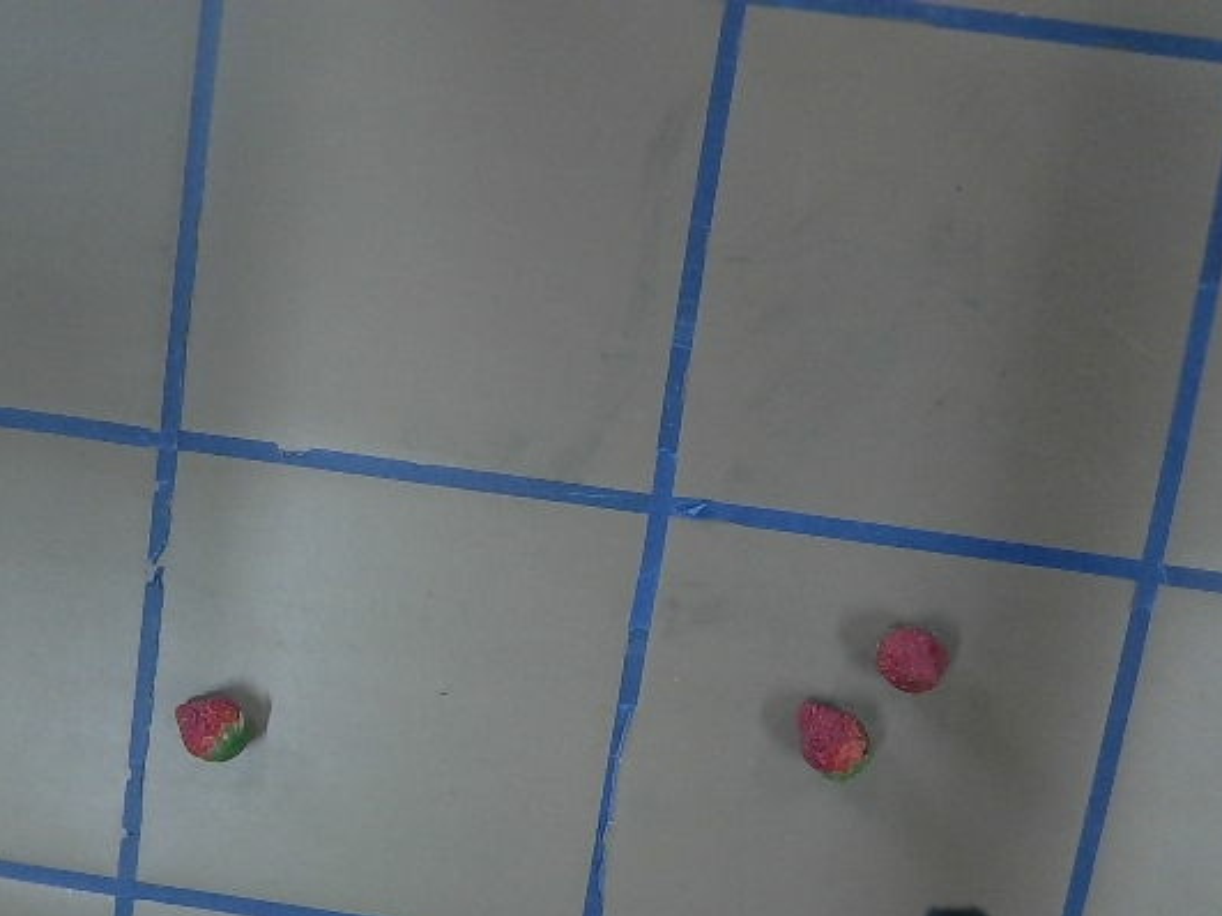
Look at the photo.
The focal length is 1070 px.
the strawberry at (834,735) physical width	3.0 centimeters
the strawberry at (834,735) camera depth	50.2 centimeters
